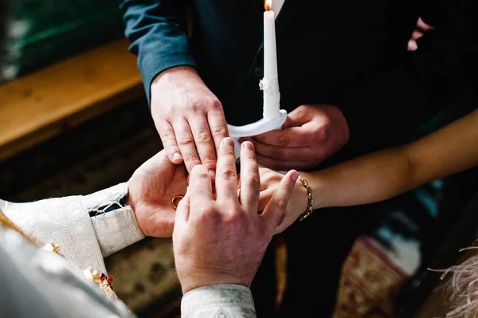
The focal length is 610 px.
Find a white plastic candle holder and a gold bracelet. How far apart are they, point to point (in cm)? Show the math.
White plastic candle holder: at (256, 129), depth: about 85.3 cm
Gold bracelet: at (309, 200), depth: about 87.8 cm
Gap across the image: about 12.7 cm
Depth gap = 87.8 - 85.3 = 2.5 cm
Distance = sqrt(gap across the image^2 + depth gap^2) = sqrt(12.7^2 + 2.5^2) = 12.9 cm
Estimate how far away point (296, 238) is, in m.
1.079
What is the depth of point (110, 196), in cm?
86.3
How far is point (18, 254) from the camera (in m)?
0.513
